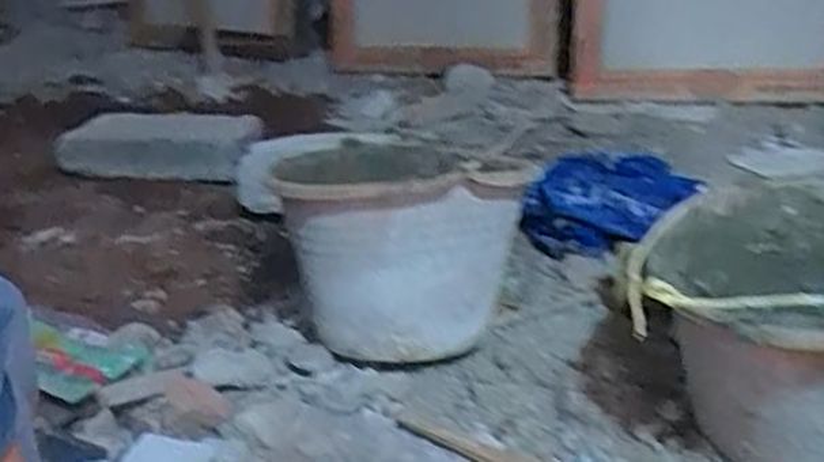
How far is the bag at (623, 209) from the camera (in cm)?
120.6
